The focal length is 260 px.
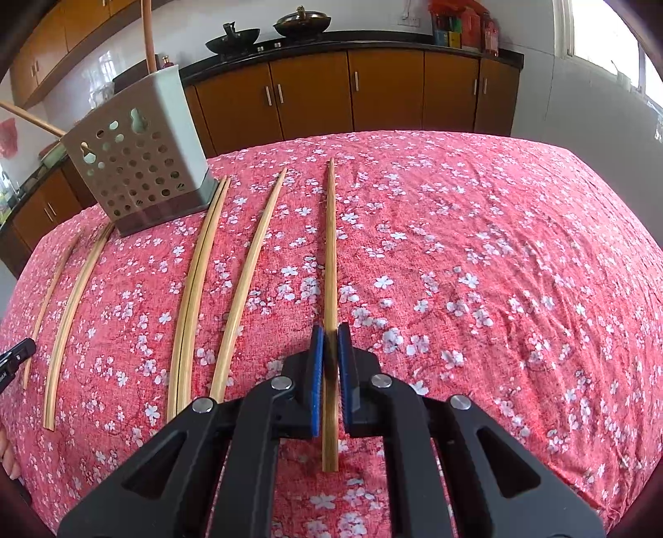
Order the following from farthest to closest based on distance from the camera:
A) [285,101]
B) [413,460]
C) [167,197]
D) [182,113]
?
1. [285,101]
2. [167,197]
3. [182,113]
4. [413,460]

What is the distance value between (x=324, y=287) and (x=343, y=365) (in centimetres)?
6.8

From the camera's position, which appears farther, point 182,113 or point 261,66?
point 261,66

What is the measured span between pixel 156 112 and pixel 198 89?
1.19m

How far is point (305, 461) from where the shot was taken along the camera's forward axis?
0.09m

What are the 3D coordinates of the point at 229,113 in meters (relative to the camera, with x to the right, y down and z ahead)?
(-0.514, -0.788, 1.044)

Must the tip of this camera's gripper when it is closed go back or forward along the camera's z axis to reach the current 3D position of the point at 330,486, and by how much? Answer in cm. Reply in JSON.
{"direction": "back", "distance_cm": 4.7}

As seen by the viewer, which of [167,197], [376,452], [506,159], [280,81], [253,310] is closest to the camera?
[376,452]

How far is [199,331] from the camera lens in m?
0.14

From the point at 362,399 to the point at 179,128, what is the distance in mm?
234

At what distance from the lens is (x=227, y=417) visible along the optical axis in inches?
2.59

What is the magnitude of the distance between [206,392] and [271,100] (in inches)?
51.88

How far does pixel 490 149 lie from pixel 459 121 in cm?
133.6

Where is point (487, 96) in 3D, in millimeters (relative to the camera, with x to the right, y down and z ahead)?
(974, -1074, 1093)

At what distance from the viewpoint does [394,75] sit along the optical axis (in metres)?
1.01

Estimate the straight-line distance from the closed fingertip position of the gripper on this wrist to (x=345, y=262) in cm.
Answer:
5.5

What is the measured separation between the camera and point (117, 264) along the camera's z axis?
0.634 ft

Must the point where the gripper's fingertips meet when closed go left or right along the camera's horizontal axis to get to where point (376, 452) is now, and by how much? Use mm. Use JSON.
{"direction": "right", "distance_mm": 19}

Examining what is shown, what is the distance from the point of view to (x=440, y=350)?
11.9 centimetres

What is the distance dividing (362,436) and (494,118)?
6.192 feet

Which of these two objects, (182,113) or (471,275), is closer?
(471,275)

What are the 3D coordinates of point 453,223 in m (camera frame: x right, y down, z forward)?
(0.096, -0.036, 0.182)

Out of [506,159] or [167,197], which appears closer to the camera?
[167,197]

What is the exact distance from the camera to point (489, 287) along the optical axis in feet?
0.46

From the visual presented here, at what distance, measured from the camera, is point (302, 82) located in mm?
1002

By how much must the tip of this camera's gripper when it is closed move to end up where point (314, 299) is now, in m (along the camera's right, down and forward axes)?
(-0.011, -0.019, 0.020)

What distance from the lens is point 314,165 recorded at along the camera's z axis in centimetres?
25.6
